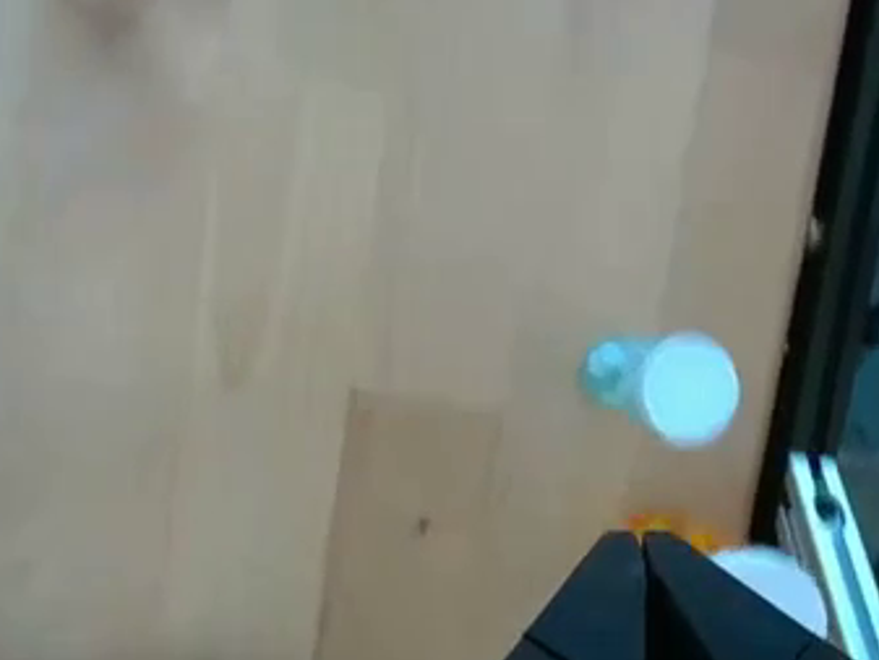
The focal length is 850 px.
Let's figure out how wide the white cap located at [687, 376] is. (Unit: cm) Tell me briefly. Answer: Just about 2.7 centimeters.
